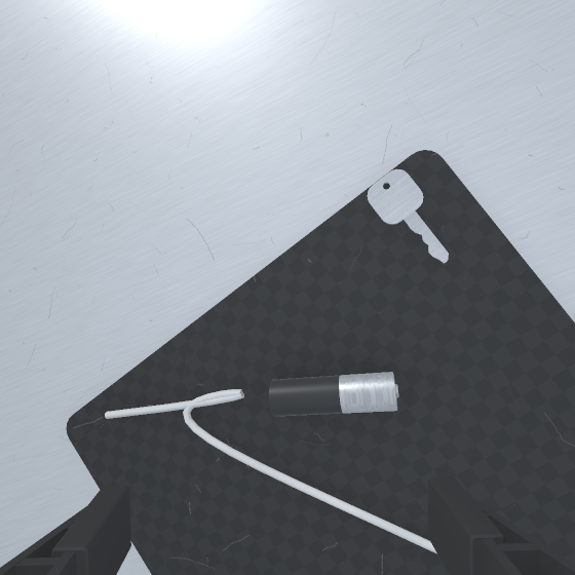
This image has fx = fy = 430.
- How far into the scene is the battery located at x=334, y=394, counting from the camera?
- In camera coordinates, the battery located at x=334, y=394 has a depth of 235 millimetres.
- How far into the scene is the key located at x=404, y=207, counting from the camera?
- In camera coordinates, the key located at x=404, y=207 has a depth of 242 millimetres.
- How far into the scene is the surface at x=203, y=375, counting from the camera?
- In camera coordinates, the surface at x=203, y=375 has a depth of 273 millimetres.
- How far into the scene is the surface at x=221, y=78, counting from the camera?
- In camera coordinates, the surface at x=221, y=78 has a depth of 271 millimetres.
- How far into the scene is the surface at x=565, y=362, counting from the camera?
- In camera coordinates, the surface at x=565, y=362 has a depth of 229 millimetres.
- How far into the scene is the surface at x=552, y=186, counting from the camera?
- In camera coordinates, the surface at x=552, y=186 has a depth of 231 millimetres.
